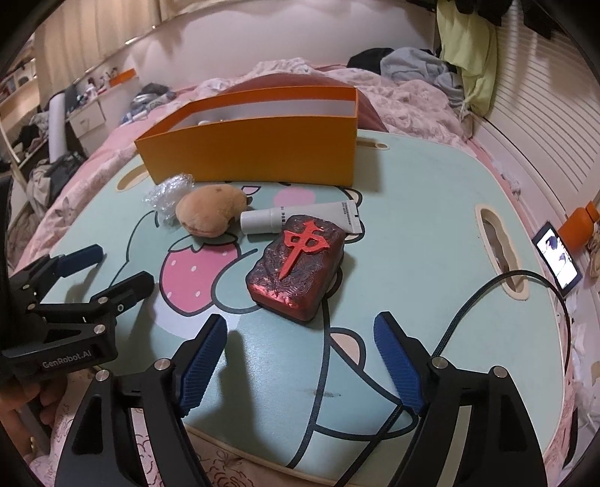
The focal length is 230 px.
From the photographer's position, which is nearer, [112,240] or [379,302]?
[379,302]

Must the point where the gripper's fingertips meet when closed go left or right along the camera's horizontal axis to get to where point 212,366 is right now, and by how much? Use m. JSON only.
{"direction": "left", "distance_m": 0.040}

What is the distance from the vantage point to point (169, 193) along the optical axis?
173 millimetres

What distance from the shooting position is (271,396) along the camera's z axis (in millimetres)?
101

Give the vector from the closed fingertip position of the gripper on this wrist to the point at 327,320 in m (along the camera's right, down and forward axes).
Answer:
(0.014, 0.001, -0.003)

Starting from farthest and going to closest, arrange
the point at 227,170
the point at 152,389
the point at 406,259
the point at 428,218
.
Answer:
the point at 227,170, the point at 428,218, the point at 406,259, the point at 152,389

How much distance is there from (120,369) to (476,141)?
107.5 cm

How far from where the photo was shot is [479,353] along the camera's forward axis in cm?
10.1

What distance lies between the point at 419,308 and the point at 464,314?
0.113 ft

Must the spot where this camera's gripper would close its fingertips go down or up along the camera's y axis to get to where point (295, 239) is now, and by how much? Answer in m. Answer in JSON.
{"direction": "up", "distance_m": 0.045}

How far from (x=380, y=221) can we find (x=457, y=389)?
13.8 cm

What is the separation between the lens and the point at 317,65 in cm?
95.4

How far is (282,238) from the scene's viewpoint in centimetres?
12.9

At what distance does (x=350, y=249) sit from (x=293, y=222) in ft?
0.149

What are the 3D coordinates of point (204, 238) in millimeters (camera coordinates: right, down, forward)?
(-75, -13, 172)

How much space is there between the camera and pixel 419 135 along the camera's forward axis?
0.442 meters

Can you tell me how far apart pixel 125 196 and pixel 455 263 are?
1.213 feet

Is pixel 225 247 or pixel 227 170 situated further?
pixel 227 170

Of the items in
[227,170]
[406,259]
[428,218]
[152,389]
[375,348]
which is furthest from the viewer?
[227,170]

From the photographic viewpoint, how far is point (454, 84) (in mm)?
584

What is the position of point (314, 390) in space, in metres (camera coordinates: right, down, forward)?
(0.008, 0.069, 0.102)

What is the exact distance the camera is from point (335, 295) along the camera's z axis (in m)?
0.136

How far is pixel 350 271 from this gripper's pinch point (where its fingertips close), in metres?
0.044

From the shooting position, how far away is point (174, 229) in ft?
0.599

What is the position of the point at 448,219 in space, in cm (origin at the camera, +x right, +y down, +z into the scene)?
(13.0, -3.1, 17.1)

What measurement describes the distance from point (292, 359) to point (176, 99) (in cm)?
151.1
